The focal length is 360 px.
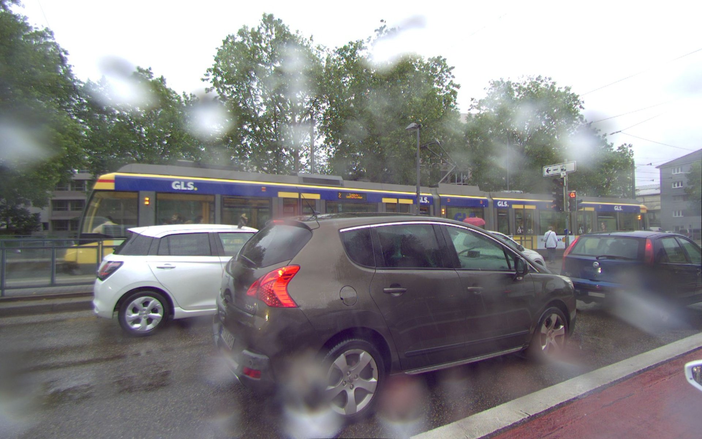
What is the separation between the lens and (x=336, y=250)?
2845mm

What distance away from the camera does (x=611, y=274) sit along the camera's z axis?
602 cm

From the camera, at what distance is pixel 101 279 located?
463cm

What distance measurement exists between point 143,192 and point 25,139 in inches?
1016

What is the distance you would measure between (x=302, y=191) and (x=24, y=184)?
27.3 metres

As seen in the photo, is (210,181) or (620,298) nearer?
(620,298)

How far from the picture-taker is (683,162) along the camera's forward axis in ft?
235

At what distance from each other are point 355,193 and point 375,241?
1062cm

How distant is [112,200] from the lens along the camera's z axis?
11711 millimetres

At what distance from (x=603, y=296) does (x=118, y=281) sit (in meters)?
7.38

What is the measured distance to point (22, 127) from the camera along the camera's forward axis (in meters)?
24.2

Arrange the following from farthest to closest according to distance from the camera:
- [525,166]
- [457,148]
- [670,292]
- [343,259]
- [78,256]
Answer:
[457,148] > [525,166] > [78,256] > [670,292] > [343,259]

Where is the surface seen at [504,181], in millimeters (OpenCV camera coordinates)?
(18952, -4938, 45416)

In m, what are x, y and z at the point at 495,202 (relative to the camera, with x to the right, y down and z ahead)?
(6.82, -0.90, 17.33)

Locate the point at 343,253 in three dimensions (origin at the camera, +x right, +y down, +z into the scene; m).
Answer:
(-0.08, 0.23, 2.81)

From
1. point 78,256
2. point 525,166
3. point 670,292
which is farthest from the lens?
point 525,166

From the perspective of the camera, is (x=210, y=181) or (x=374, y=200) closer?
(x=210, y=181)

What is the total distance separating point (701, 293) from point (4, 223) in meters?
77.9

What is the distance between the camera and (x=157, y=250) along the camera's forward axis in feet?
16.9

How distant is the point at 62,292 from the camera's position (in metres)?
6.71

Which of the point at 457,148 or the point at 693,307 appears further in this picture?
the point at 457,148

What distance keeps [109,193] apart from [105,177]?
85.5 inches

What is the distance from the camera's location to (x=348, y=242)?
2749 mm
